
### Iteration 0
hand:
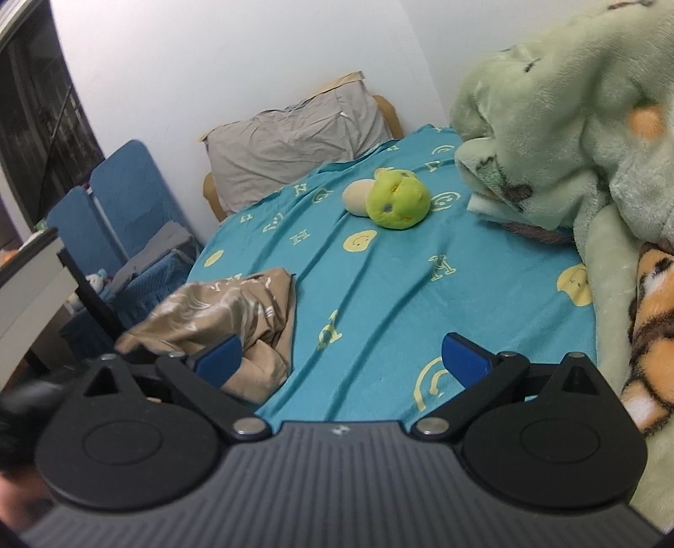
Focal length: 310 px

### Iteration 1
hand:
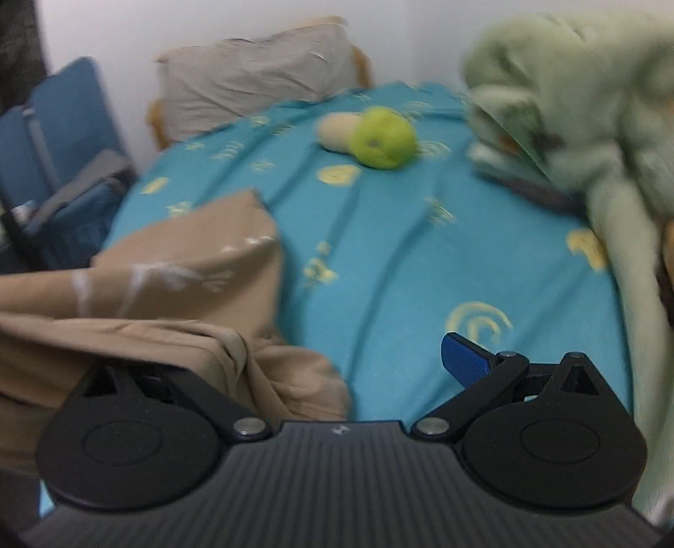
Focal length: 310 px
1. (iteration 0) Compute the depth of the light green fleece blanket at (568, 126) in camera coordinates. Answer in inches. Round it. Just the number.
9
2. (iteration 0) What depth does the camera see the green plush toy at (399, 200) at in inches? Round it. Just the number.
22
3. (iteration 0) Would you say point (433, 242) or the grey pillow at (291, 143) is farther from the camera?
grey pillow at (291, 143)
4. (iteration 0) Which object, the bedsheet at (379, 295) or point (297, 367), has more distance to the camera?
bedsheet at (379, 295)
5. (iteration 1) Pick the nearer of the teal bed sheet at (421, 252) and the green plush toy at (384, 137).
teal bed sheet
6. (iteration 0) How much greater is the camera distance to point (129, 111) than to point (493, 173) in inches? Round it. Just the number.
30
